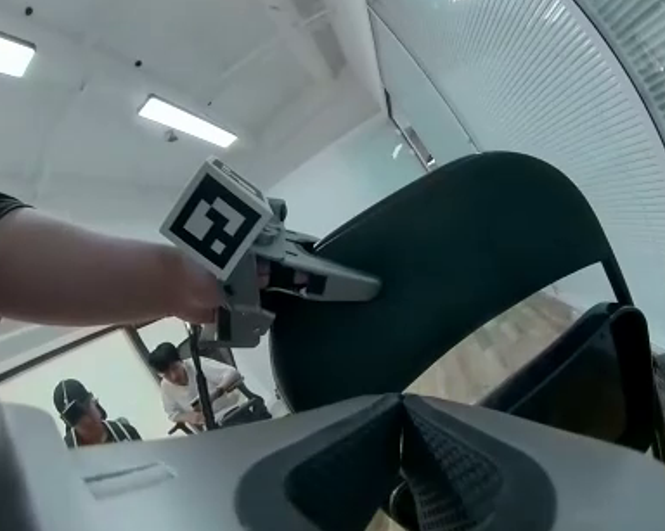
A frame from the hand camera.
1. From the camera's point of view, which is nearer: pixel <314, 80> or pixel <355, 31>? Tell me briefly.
Pixel <355, 31>, by the look of it.
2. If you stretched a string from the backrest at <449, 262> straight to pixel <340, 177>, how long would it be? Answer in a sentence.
It's about 390 cm.
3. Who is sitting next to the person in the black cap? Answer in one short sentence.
A dark-haired person in a white top is next to the person in the black cap.
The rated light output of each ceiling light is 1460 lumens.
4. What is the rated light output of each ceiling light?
1460 lumens
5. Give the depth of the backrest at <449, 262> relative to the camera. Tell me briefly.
About 25 cm.
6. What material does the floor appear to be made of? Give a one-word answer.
Wood
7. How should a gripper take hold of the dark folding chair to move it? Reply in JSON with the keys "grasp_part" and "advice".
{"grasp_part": "edge of the backrest", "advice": "Grip the edge firmly and move the chair slowly so it doesn't tip or fold unexpectedly."}
